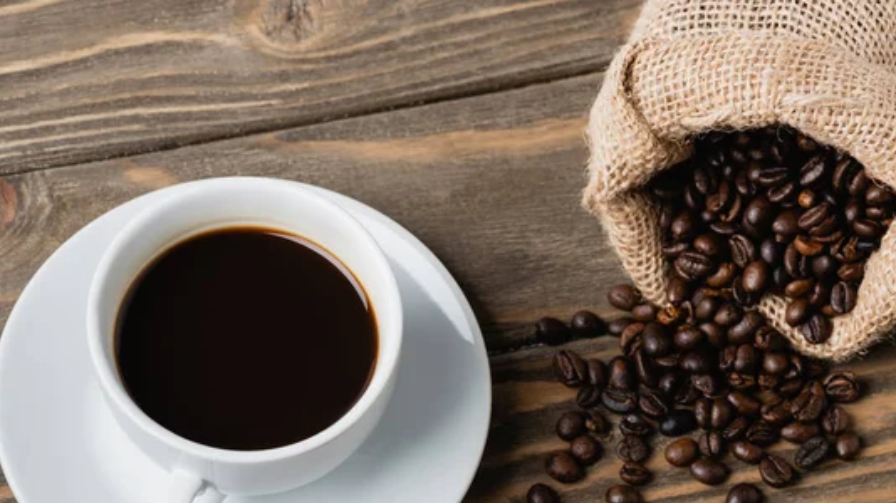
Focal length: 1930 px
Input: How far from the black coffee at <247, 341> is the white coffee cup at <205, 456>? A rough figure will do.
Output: Roughly 0.05 meters
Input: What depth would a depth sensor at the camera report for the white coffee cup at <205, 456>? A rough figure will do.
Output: Roughly 0.53 meters
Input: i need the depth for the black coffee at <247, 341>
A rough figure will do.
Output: Roughly 0.57 meters
